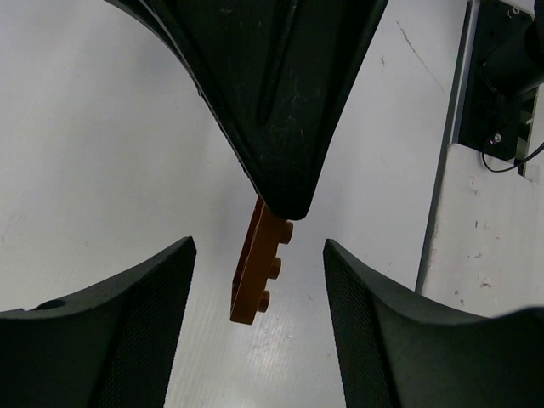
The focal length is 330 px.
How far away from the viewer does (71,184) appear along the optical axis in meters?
0.290

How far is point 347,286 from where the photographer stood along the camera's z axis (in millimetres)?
107

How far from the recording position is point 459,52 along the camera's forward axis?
0.392m

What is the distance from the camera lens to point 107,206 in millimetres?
294

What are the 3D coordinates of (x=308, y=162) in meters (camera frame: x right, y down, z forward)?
(0.012, -0.014, 0.105)

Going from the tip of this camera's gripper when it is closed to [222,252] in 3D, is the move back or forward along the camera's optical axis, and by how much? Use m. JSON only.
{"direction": "forward", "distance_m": 0.159}

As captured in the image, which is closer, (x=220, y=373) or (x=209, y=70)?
(x=209, y=70)

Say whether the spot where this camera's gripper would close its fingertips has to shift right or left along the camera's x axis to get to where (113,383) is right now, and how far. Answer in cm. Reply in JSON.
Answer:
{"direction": "left", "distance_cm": 3.1}

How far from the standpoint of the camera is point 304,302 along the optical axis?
0.317 meters

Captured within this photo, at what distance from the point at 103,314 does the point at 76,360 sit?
0.011 m

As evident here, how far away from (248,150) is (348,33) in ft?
0.144

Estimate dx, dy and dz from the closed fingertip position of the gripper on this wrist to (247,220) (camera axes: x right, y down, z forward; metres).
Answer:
(-0.016, -0.004, 0.167)

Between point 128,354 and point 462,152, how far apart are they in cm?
39.1

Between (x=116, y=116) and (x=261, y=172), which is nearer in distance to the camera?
(x=261, y=172)

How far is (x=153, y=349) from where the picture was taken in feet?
0.337

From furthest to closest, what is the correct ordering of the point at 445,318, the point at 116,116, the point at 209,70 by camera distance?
1. the point at 116,116
2. the point at 209,70
3. the point at 445,318

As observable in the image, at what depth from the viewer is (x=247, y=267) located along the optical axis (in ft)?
0.394

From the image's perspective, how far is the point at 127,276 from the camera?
0.327 feet

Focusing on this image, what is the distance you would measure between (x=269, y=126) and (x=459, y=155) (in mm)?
341

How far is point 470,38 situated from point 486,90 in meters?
0.067

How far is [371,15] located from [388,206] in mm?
277

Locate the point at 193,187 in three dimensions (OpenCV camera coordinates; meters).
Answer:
(-0.072, -0.017, 0.311)

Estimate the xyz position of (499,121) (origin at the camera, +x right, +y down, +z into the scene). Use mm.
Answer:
(262, -97, 378)

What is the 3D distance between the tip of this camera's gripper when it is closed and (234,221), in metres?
0.167

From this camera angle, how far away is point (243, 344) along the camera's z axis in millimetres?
301

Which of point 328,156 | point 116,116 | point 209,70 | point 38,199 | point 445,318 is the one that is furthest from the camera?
point 328,156

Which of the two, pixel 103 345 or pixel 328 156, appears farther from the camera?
pixel 328 156
